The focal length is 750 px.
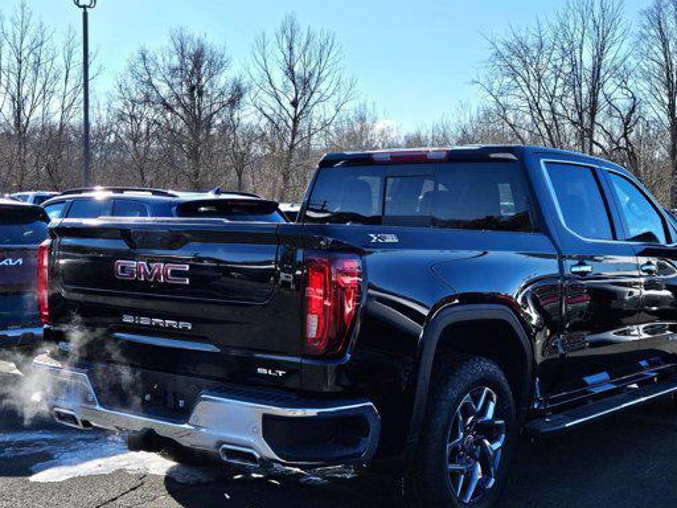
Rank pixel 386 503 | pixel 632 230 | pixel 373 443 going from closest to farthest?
1. pixel 373 443
2. pixel 386 503
3. pixel 632 230

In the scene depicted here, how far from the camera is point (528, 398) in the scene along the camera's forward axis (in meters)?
4.07

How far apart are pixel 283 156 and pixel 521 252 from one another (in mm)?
35006

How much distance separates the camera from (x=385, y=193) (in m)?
4.87

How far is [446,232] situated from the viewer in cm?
362

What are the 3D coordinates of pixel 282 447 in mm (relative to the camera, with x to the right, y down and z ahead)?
(-221, 762, 2958)

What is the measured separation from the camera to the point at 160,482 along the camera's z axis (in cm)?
437

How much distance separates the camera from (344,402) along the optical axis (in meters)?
3.04

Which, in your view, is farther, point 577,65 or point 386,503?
point 577,65

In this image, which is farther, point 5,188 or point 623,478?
point 5,188

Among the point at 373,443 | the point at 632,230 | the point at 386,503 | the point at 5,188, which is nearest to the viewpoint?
the point at 373,443

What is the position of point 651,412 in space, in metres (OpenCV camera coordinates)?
(2.64, 1.33, 6.26)

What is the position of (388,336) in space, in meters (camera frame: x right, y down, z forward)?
(0.21, 0.35, 3.18)

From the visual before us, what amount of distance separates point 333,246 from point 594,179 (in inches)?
102

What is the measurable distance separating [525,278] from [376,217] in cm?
125

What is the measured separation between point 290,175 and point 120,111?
1108 centimetres

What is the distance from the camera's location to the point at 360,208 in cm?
498

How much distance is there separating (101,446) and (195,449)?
2061mm

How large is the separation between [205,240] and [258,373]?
25.4 inches

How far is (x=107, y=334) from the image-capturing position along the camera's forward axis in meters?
3.73

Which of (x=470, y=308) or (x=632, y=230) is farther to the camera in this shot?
(x=632, y=230)

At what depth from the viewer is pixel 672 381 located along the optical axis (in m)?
5.53

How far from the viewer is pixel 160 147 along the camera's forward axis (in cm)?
4053
